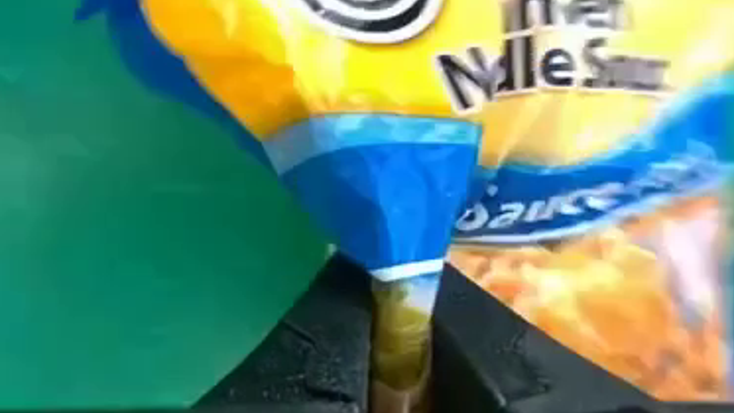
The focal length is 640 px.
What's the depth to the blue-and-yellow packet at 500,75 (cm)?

9.7 cm

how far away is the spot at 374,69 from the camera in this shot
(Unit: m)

0.086 m

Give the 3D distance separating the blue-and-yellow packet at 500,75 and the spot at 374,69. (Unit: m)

0.022 m

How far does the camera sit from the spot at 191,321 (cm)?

15.7 cm

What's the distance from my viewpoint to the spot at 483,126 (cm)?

9.3 cm

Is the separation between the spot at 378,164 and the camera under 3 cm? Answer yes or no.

No

